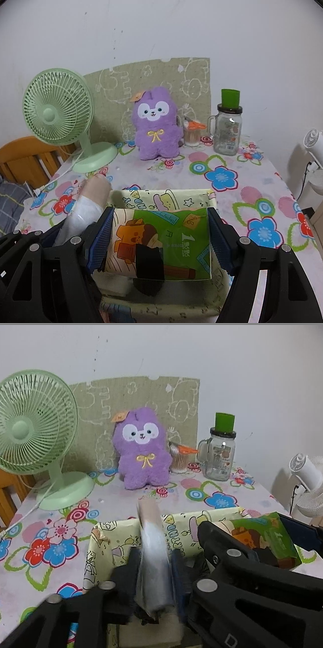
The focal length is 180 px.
the soft roll @ <152, 553> depth value: 10 cm.
sensor-to-point <143, 576> distance: 9 cm.
point <143, 576> ↔ point <242, 532> distance: 7 cm.
depth separation the open box @ <97, 553> to point <5, 462>: 8 cm.
the tissue pack @ <269, 538>/point <51, 591> farther from lens: Point <51, 591>.
deeper of point <242, 532> and point <110, 434>: Point <110, 434>.
point <185, 370> range from camera: 44 cm.
